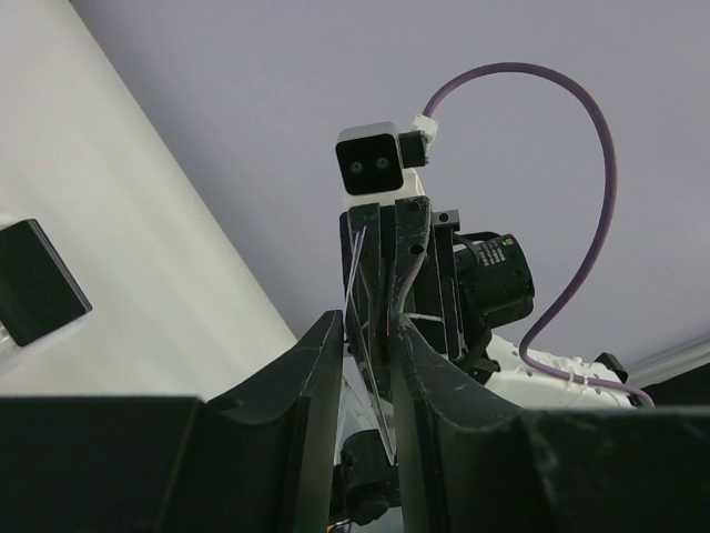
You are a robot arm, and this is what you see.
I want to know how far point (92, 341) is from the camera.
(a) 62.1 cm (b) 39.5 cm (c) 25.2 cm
b
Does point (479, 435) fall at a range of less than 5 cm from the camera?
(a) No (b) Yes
b
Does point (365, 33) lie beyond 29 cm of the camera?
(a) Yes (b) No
a
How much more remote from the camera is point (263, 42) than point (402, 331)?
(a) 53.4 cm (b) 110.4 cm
a
